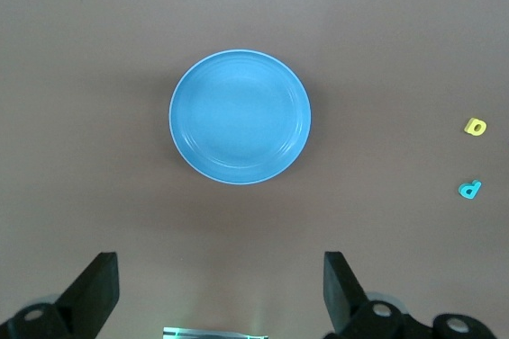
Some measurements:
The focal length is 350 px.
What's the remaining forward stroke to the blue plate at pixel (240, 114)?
34.6 cm along the approach axis.
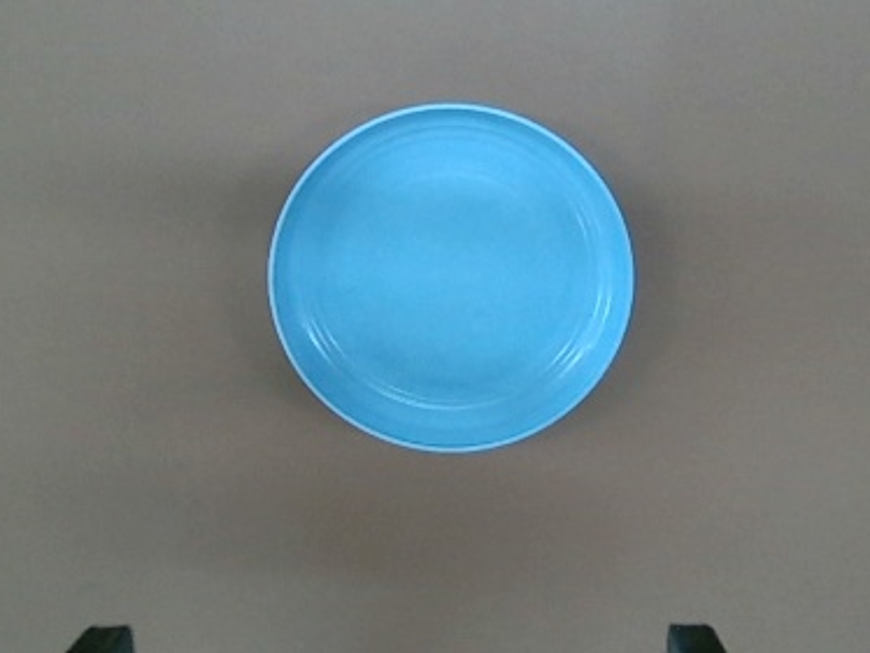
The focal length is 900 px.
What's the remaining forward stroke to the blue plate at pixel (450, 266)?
34.7 cm along the approach axis.
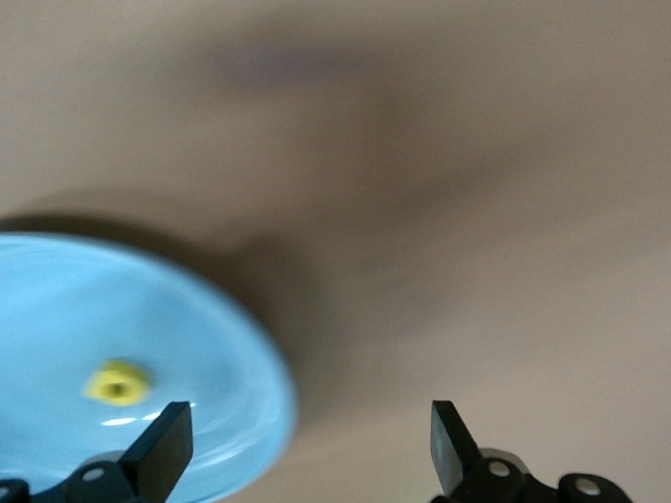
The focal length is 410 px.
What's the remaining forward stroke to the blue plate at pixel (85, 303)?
2.5 cm along the approach axis.
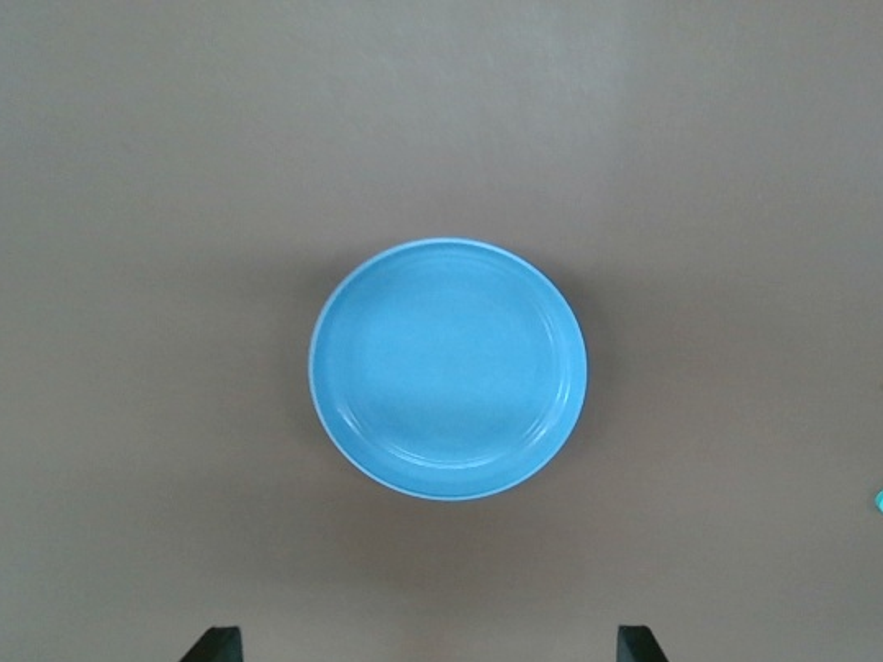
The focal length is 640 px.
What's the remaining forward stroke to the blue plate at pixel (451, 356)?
31.0 cm along the approach axis.
